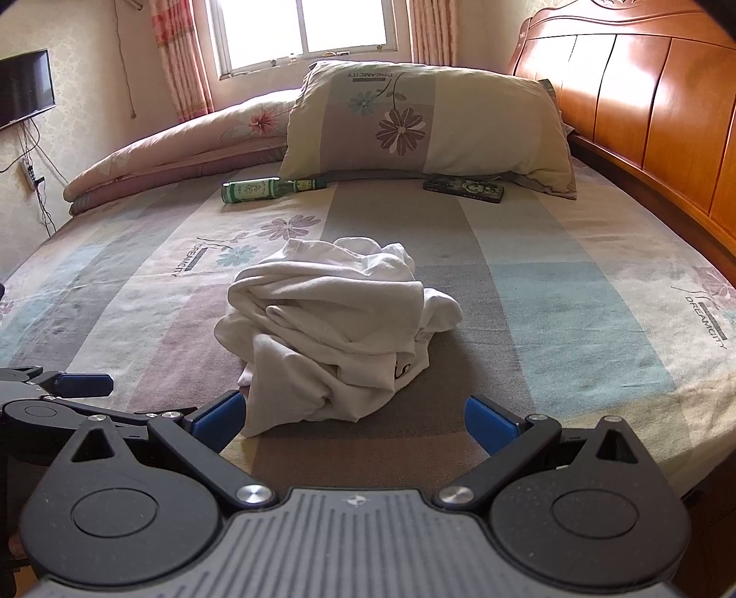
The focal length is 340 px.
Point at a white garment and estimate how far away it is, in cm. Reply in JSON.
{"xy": [333, 326], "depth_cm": 26.5}
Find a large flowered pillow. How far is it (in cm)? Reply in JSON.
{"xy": [356, 115], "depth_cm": 65.7}
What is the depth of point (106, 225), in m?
0.82
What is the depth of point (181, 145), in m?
0.92
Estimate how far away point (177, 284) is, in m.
0.49
